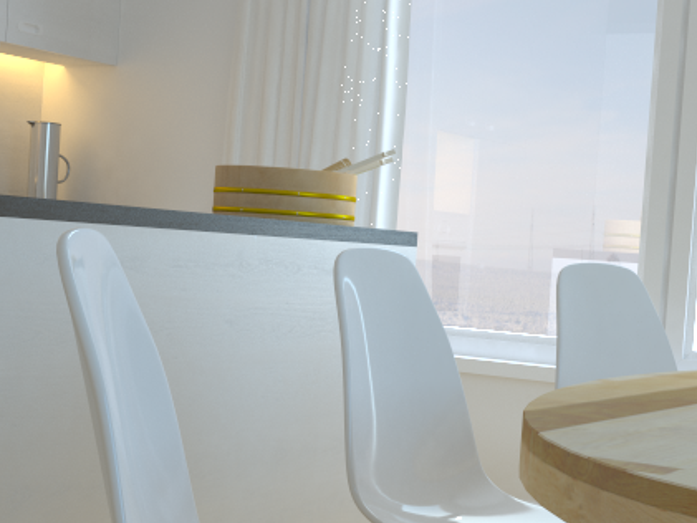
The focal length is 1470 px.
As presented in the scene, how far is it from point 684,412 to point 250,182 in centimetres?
214

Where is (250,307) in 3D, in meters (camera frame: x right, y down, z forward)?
(-0.22, 0.10, 3.35)

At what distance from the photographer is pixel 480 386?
5008 mm

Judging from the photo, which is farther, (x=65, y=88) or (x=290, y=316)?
(x=65, y=88)

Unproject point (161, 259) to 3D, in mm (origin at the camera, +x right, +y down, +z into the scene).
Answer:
(-387, -4, 3070)

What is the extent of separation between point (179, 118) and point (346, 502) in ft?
7.83

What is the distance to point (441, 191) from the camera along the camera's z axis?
205 inches

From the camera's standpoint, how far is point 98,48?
5810 mm

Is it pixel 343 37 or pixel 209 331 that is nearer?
pixel 209 331

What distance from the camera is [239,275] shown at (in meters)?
3.30

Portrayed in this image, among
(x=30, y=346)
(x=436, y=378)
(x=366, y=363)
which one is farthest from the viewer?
(x=30, y=346)

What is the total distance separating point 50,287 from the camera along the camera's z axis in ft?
9.18

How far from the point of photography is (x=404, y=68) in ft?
17.0

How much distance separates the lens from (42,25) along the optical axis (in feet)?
18.2

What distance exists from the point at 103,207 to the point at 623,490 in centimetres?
185

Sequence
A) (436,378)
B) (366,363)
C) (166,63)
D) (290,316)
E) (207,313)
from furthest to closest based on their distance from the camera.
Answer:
(166,63) > (290,316) > (207,313) > (436,378) > (366,363)

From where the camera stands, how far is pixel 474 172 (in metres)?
5.15

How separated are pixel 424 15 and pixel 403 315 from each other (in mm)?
2935

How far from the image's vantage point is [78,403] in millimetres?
2882

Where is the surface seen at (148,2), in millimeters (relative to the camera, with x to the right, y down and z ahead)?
(-781, -1012, 5826)

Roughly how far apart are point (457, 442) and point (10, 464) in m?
0.84

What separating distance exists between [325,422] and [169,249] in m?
0.77

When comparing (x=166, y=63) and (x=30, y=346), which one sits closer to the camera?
(x=30, y=346)
